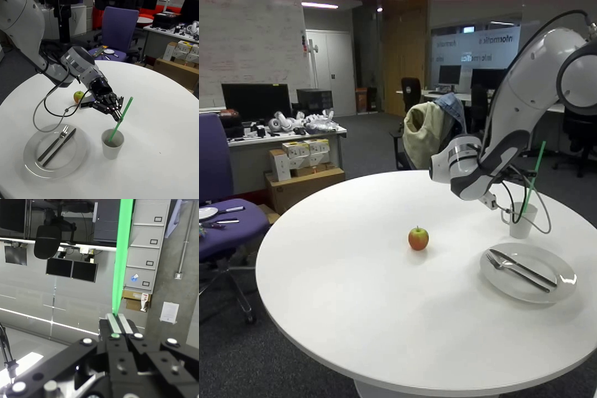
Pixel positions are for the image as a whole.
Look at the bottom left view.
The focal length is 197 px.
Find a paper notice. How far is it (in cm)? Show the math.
Position in the image: (169, 312)
Edge pixels: (167, 322), (172, 302)
Size in pixels = √((172 - 167)² + (322 - 302)²) = 21 px
Physical size ≈ 30.5 cm
Depth = focal length · physical size / size in pixels = 197 · 30.5 / 21 = 286.1 cm
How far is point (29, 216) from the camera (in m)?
3.487
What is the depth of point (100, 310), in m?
3.738
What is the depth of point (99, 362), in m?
0.118
